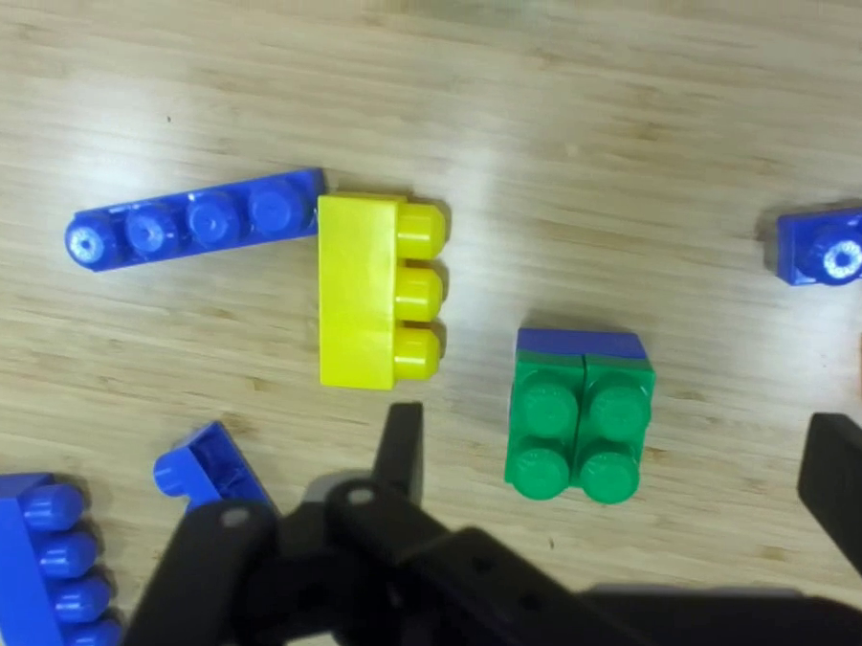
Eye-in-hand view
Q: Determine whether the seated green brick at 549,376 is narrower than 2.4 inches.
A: Yes.
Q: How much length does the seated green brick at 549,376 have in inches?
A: 2.6
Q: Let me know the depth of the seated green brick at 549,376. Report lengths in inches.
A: 12.2
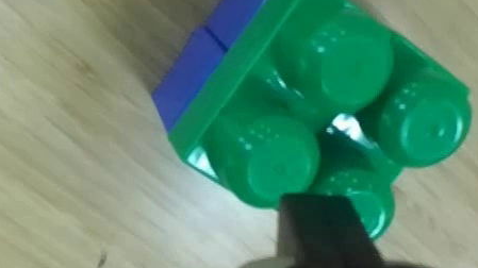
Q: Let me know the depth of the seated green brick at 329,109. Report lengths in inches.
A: 8.1
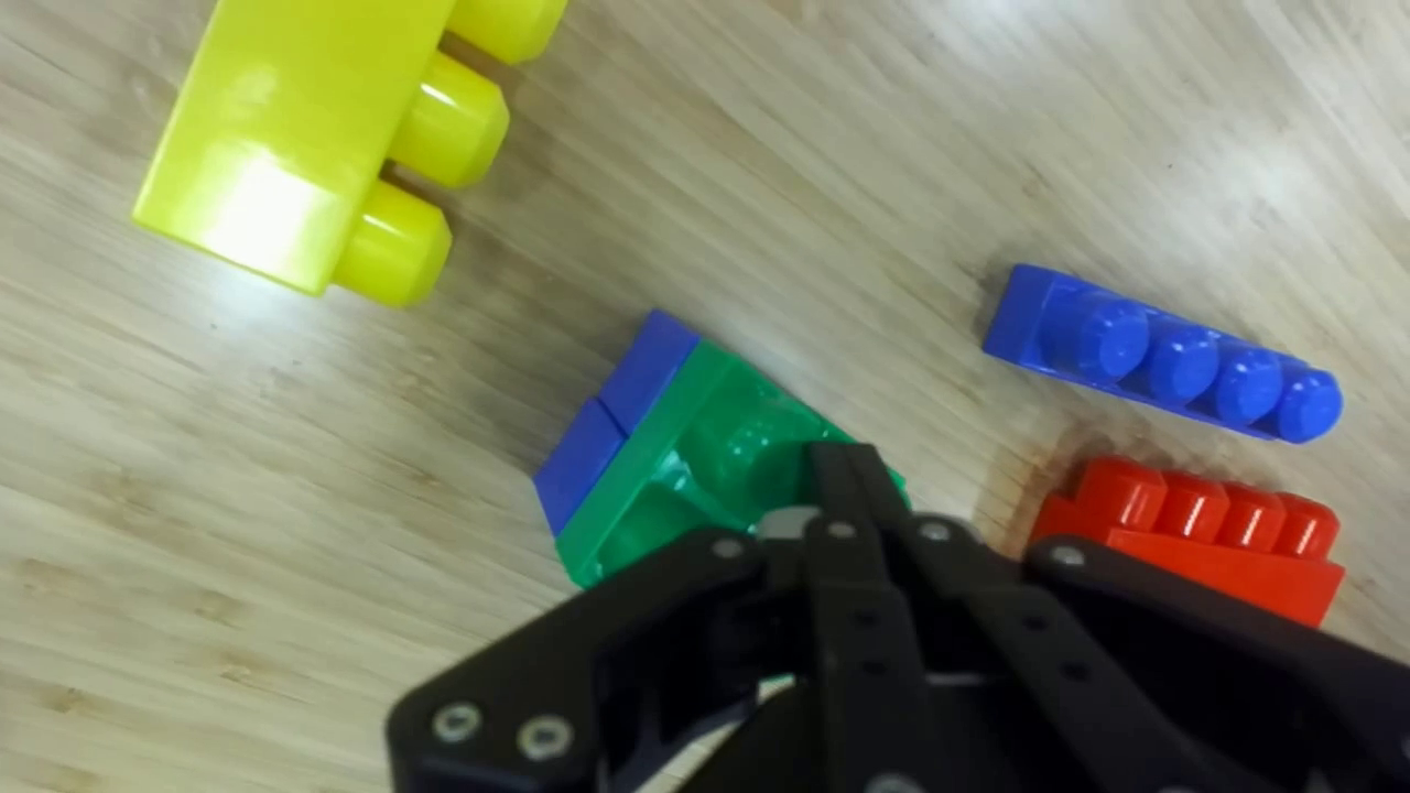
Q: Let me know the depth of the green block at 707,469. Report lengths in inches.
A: 7.1
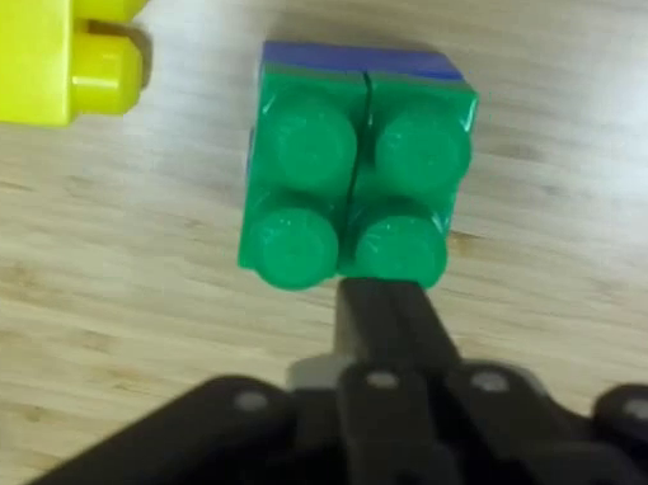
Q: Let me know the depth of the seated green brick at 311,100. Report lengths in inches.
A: 10.2
